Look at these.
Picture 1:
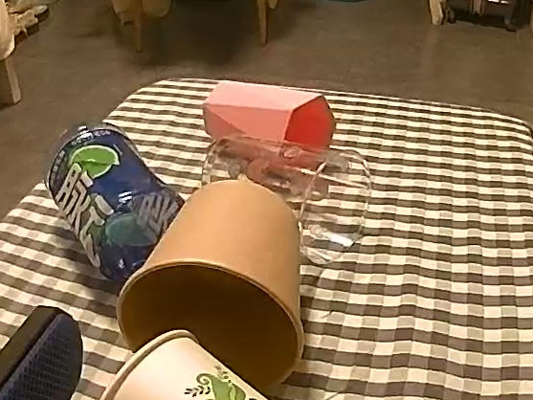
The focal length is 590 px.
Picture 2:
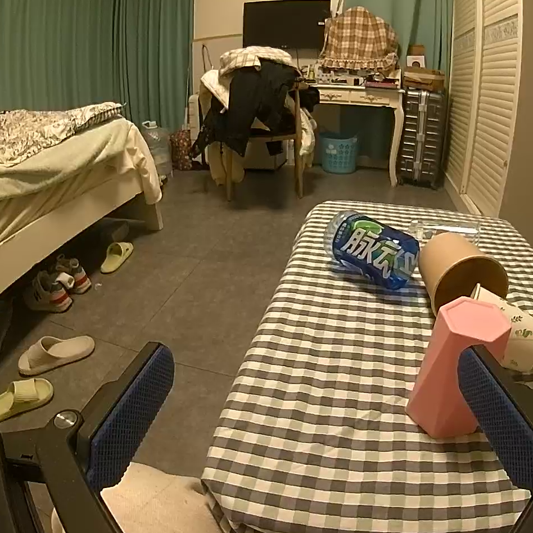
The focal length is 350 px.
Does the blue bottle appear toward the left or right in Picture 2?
Right.
